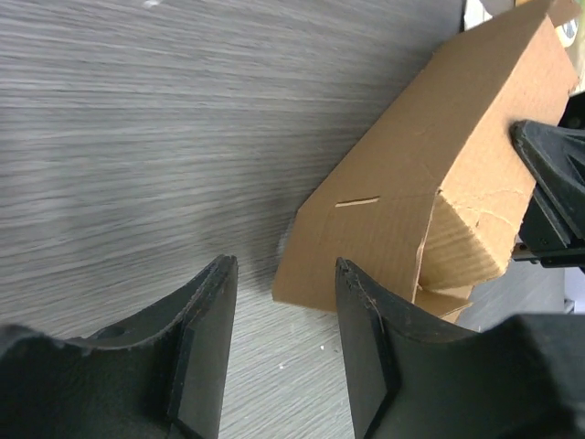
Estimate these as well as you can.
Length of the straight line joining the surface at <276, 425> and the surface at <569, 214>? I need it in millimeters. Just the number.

199

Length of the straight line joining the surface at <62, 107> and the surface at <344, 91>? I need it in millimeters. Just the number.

164

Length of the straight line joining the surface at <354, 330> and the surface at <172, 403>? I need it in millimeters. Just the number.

57

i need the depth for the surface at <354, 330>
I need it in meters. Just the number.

0.107

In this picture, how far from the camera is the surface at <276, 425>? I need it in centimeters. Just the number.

21.1

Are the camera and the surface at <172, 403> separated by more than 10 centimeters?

no

